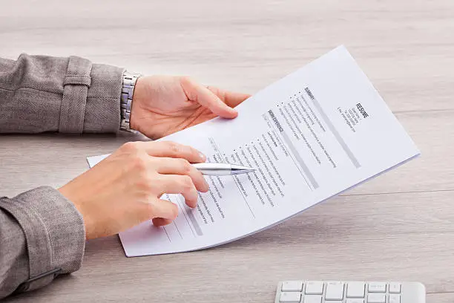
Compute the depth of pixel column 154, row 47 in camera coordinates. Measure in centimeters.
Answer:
Approximately 148.0 centimeters.
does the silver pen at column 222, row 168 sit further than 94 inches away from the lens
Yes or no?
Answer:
No
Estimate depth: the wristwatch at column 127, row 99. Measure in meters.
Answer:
Approximately 1.328 meters.
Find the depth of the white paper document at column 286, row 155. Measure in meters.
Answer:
It's about 1.208 meters away.
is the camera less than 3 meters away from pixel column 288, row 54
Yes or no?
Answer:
Yes
